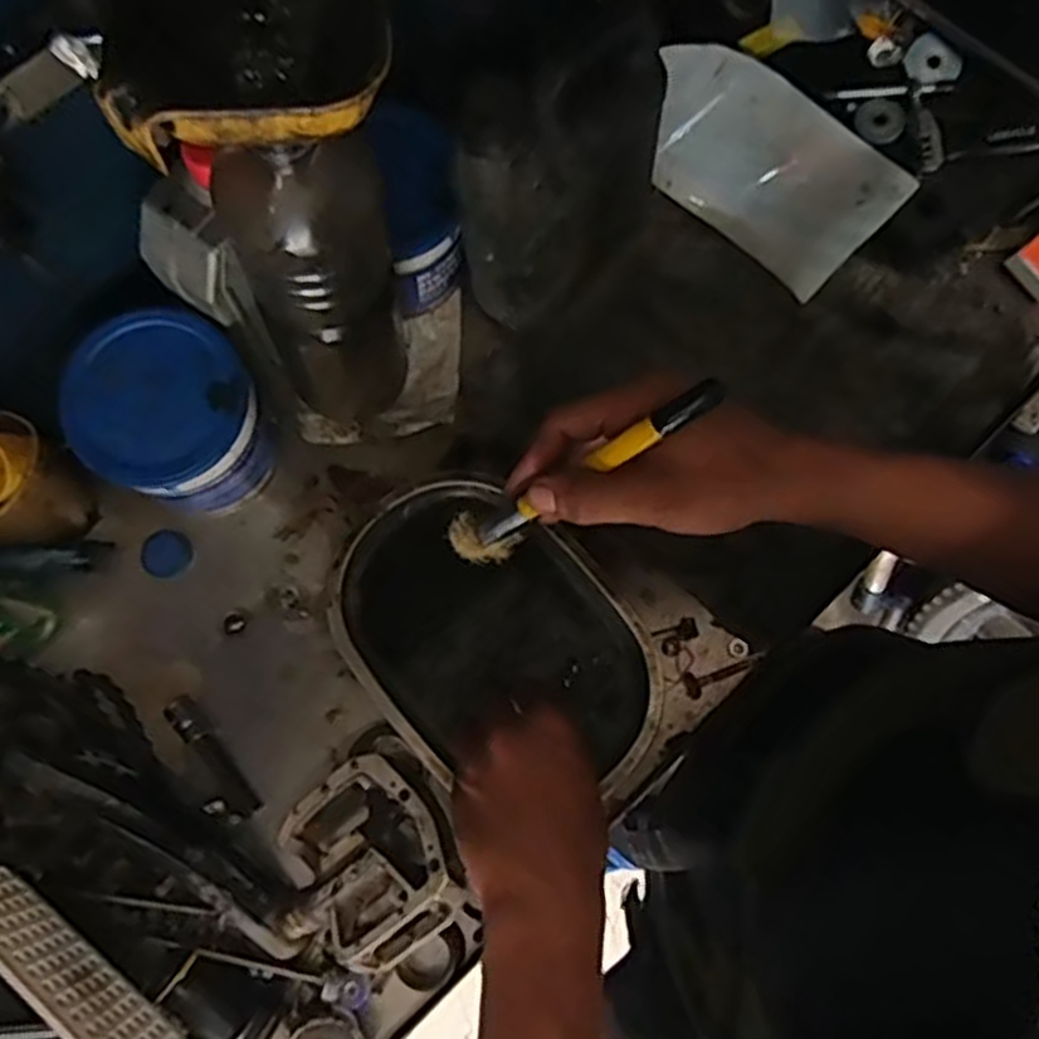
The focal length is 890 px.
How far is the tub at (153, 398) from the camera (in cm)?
54.8
